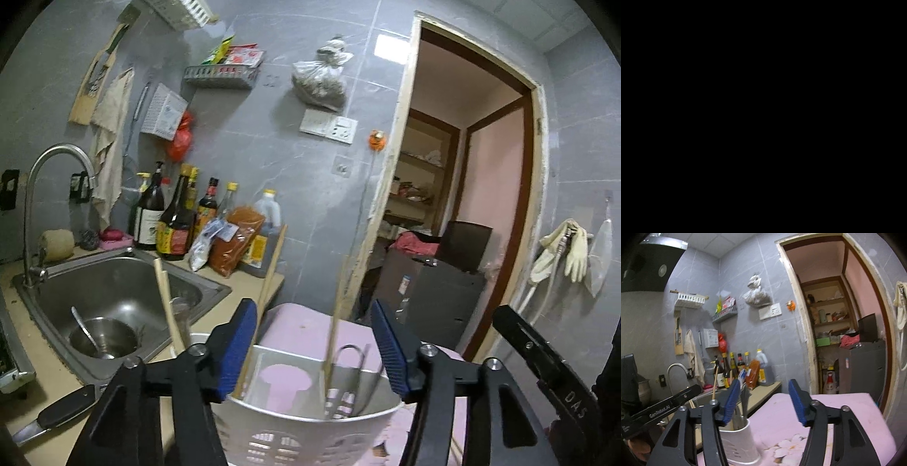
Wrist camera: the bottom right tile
Q1. Tell me the distance between the camera and the holder located at [739, 442].
[A] 3.9 in
[B] 12.1 in
[C] 5.7 in
[D] 8.3 in
A1. C

Q2. Say the depth of pixel [743, 262].
[A] 18.5 in
[B] 32.6 in
[C] 57.4 in
[D] 101.2 in
A2. B

Q3. Pixel [790, 264] is further than pixel [693, 392] by how much?
[A] 12.7 in
[B] 19.8 in
A3. B

Q4. Pixel [737, 289] nearer to the lens than pixel [734, 385]?
[A] Yes
[B] No
A4. B

Q5. How much depth separates pixel [802, 372] from pixel [856, 338]?
[A] 7.9 in
[B] 17.0 in
A5. B

